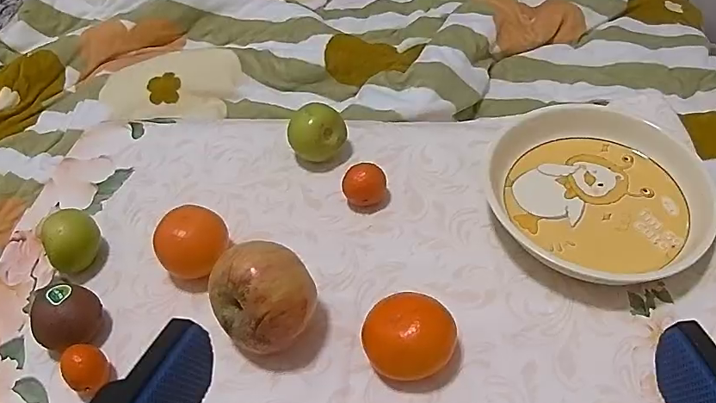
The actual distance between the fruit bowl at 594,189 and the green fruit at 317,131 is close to 24.4 cm.
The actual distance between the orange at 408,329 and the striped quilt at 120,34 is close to 96.0 cm.
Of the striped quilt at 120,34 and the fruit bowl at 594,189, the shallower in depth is the fruit bowl.
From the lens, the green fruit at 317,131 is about 45.0 cm away.
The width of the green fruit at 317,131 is 5.1 cm.
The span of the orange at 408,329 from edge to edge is 5.8 cm.
